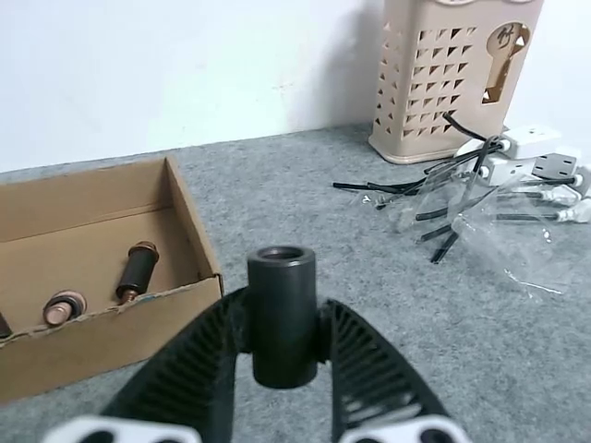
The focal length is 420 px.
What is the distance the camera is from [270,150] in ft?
1.556

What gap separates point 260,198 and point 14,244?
0.647 feet

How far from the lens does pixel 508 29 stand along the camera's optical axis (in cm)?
40.2

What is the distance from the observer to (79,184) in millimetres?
334

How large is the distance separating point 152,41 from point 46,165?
17.7cm

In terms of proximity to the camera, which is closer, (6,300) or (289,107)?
(6,300)

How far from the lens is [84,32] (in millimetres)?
411

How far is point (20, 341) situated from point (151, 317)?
0.203 ft

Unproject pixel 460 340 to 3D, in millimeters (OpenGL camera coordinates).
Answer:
(98, -76, -269)

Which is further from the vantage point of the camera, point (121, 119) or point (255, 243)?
point (121, 119)

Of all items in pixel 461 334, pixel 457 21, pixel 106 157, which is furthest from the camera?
pixel 106 157

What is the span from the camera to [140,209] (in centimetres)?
36.3

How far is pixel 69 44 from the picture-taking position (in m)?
0.412

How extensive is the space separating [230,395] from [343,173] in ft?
1.172

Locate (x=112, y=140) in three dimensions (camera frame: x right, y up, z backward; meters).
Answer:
(-0.222, 0.092, -0.474)

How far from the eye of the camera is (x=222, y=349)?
0.328 ft

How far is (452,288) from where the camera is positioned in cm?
31.0

